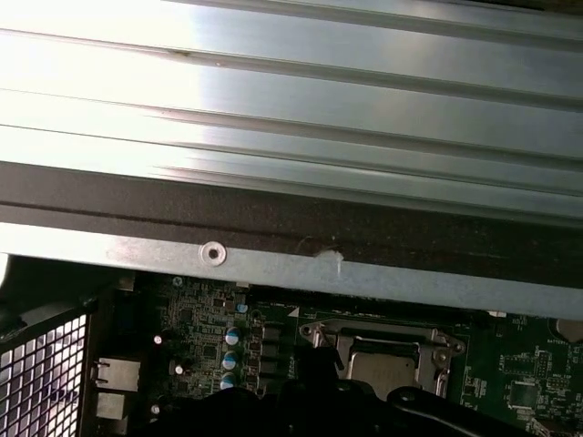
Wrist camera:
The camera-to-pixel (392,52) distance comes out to 235 millimeters.
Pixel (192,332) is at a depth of 222 millimeters.
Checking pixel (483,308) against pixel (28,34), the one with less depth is pixel (483,308).
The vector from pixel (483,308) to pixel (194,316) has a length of 184 millimeters.
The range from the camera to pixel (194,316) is 222 millimeters.
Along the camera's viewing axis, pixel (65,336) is 167 millimeters out.
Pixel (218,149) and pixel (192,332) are 120 millimeters apart.
